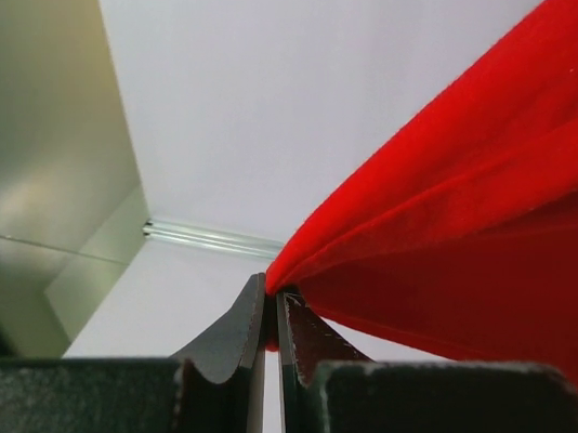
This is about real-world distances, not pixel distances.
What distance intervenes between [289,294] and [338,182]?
53.4 centimetres

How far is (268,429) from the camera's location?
0.309ft

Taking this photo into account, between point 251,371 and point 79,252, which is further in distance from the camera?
point 79,252

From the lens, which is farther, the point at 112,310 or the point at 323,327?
the point at 112,310

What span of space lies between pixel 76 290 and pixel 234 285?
27.16 inches

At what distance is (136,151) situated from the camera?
27.63 inches

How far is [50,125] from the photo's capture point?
0.798m

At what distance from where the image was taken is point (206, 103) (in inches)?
24.18

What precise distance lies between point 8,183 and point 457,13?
952mm

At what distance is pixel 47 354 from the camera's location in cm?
150.0

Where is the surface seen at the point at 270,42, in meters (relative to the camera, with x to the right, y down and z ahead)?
(-0.024, -0.217, 0.538)

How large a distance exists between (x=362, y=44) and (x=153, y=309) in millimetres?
488

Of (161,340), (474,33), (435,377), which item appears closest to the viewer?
(435,377)

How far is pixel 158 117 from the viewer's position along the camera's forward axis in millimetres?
650

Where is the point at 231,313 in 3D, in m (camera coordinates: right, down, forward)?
(-0.014, 0.024, 0.103)

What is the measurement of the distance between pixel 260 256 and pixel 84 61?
0.437m

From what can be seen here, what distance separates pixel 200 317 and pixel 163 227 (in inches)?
8.26

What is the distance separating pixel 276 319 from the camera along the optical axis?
0.099 meters

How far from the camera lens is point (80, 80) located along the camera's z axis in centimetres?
72.0

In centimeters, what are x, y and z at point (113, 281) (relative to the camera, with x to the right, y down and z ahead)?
(-46.1, 17.1, 109.1)

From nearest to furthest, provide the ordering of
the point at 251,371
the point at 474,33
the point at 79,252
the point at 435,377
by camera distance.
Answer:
the point at 435,377, the point at 251,371, the point at 474,33, the point at 79,252

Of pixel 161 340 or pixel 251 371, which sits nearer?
pixel 251 371

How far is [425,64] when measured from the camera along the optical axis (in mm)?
511
